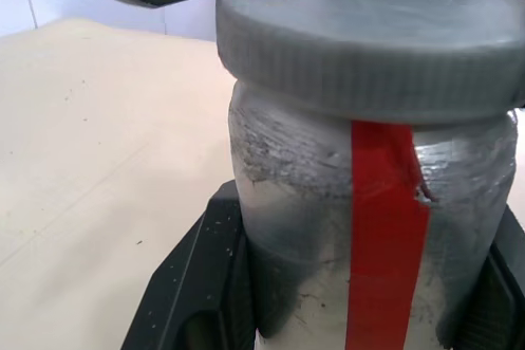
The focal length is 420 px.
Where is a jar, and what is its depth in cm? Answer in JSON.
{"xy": [371, 223], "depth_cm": 5.7}
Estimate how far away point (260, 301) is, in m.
0.073
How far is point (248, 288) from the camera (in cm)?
7.2
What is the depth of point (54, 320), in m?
0.218
